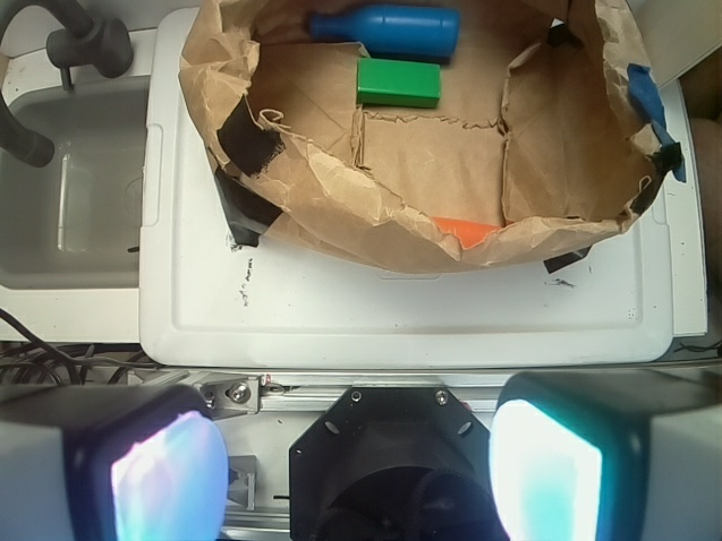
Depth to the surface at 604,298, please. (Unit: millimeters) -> About 290mm
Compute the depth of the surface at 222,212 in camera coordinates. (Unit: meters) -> About 0.290m
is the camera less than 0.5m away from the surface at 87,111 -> Yep
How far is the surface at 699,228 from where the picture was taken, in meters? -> About 0.298m
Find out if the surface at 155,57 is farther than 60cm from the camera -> Nope
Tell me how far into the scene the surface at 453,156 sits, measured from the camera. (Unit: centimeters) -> About 29.0cm
